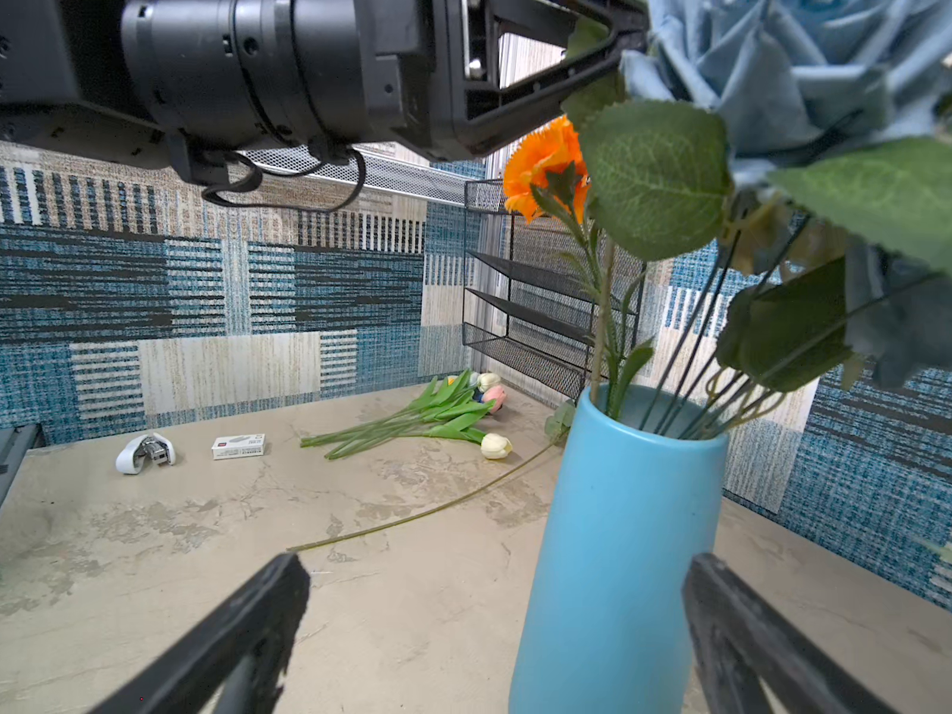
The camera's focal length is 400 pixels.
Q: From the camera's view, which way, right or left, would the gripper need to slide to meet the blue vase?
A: Right.
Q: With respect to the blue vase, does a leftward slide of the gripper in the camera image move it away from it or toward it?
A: Away from it.
